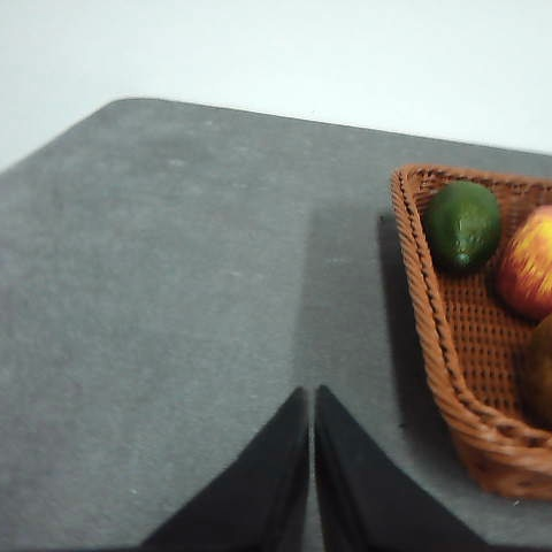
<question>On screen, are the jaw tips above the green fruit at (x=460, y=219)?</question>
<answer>No.</answer>
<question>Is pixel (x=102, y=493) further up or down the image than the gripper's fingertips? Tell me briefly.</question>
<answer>Pixel (x=102, y=493) is further down in the image.</answer>
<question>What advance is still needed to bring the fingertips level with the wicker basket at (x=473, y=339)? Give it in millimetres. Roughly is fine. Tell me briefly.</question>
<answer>Roughly 188 mm.</answer>
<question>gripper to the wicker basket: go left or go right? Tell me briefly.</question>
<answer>Going by the photo, right.</answer>
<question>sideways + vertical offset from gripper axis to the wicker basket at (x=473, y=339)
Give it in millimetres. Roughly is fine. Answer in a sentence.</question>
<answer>It's 100 mm to the right and 81 mm down in the gripper's frame.</answer>
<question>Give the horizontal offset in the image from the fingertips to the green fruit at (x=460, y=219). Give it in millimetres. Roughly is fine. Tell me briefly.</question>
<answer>About 102 mm to the right.</answer>
